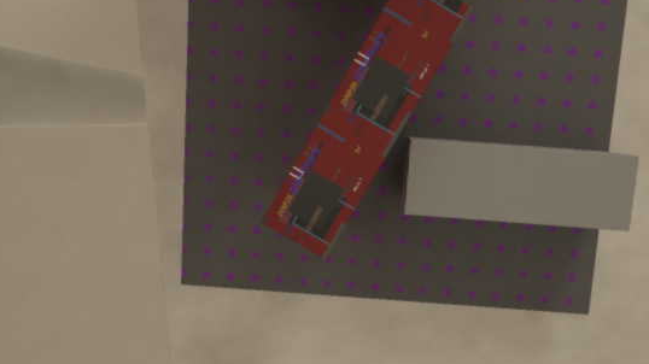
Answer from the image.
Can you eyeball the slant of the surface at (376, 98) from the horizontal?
0 deg
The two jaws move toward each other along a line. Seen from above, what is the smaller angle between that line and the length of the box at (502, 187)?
5 deg
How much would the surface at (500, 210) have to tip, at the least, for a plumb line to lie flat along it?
90 deg
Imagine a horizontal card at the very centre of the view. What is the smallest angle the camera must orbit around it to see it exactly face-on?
9 deg
